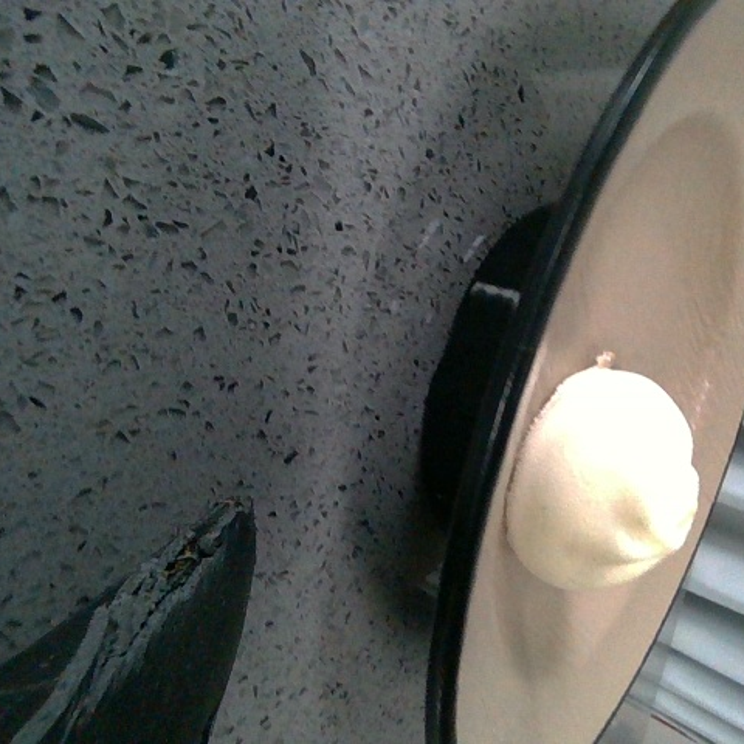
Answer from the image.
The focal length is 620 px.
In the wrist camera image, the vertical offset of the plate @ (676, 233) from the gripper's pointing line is 1.0 centimeters up.
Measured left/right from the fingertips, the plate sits 6.8 centimeters right.
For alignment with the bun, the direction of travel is right.
